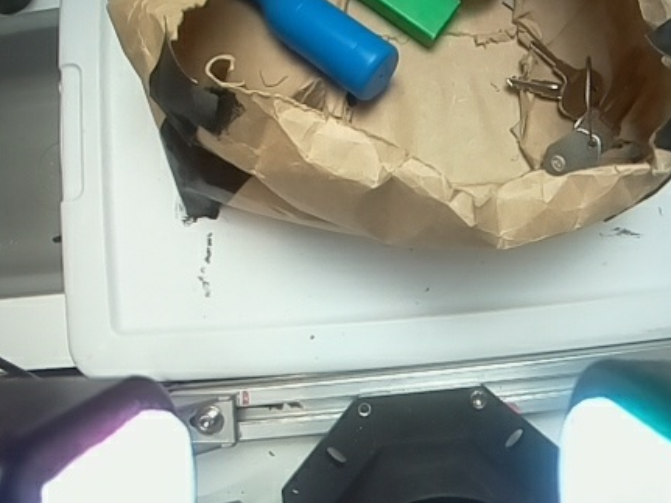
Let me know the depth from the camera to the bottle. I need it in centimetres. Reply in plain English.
The camera is separated from the bottle by 26.0 centimetres.
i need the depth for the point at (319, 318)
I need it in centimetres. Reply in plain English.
Looking through the camera, the point at (319, 318) is about 28.6 centimetres away.
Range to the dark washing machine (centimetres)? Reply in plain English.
I don't see a dark washing machine.
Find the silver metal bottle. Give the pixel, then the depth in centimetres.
This photo doesn't show any silver metal bottle.
